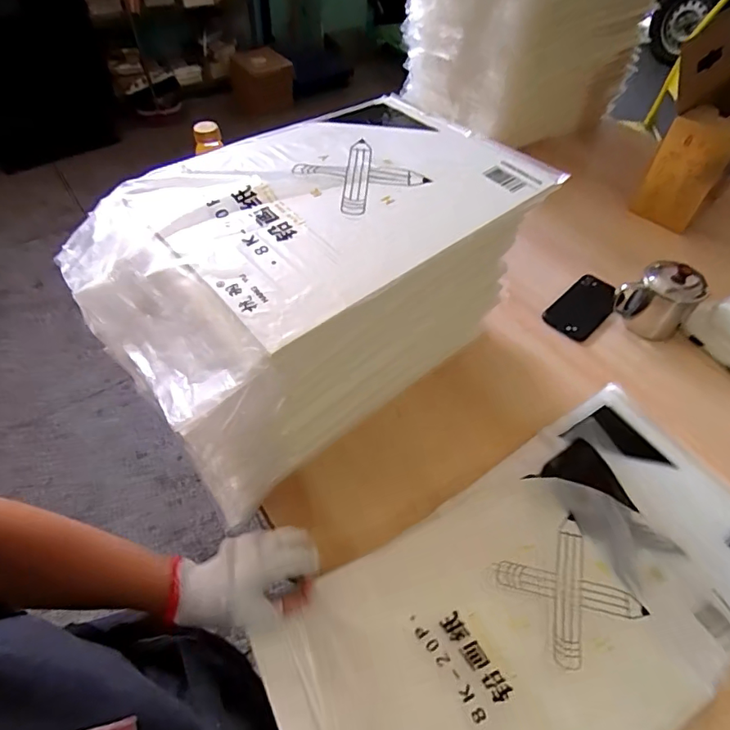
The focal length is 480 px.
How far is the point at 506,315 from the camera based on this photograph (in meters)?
0.742

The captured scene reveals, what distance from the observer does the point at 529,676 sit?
43.6cm

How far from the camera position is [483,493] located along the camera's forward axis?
561 mm

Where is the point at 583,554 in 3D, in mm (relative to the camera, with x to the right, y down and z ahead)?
(225, 195, 496)

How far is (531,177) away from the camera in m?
0.514

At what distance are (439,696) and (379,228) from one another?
1.386 feet

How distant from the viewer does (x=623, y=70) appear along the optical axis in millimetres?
1026

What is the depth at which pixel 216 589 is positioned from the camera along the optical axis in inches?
17.08

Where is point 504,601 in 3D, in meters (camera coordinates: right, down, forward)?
(0.139, 0.237, 0.482)

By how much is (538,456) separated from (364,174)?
383mm

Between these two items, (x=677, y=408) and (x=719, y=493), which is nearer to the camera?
(x=719, y=493)

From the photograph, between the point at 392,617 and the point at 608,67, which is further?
the point at 608,67

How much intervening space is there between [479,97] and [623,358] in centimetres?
67.7

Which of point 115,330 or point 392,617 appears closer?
point 115,330

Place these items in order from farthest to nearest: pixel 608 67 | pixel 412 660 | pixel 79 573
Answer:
pixel 608 67 > pixel 412 660 > pixel 79 573

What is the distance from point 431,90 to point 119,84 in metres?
1.828

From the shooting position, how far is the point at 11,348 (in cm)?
159.4

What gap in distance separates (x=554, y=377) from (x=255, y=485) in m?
0.474

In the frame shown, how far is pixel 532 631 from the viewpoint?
46.2 centimetres

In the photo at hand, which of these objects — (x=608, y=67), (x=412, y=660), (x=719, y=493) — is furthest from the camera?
(x=608, y=67)

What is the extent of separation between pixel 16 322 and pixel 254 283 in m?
1.659

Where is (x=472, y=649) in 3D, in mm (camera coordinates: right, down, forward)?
(101, 267, 453)

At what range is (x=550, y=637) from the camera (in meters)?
0.457
